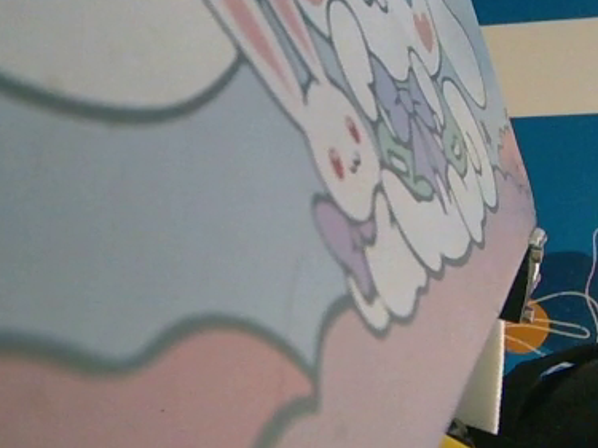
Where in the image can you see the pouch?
(56, 131)

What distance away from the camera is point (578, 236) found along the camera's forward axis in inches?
27.68

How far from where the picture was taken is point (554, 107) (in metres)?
0.719

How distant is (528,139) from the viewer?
719mm

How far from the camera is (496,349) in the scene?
0.637 ft

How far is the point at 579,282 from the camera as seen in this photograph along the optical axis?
698mm

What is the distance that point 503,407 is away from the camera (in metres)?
0.255

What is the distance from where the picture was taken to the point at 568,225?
0.705 metres
